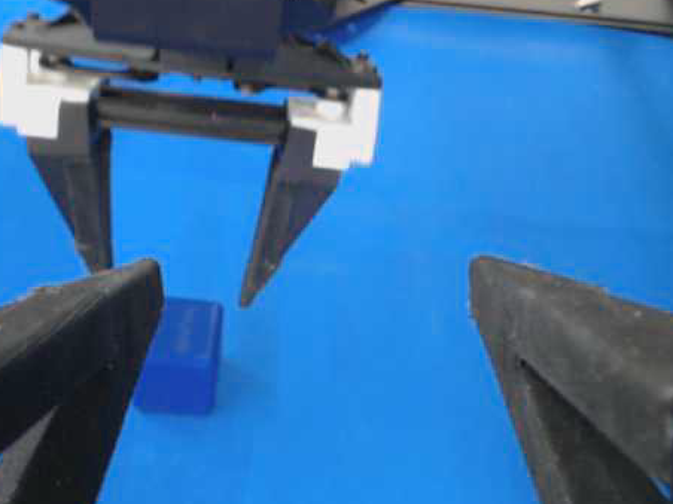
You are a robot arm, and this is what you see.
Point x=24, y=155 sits 58.1 cm from the camera.
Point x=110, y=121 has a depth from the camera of 33.1 cm.
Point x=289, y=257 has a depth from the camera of 54.4 cm.
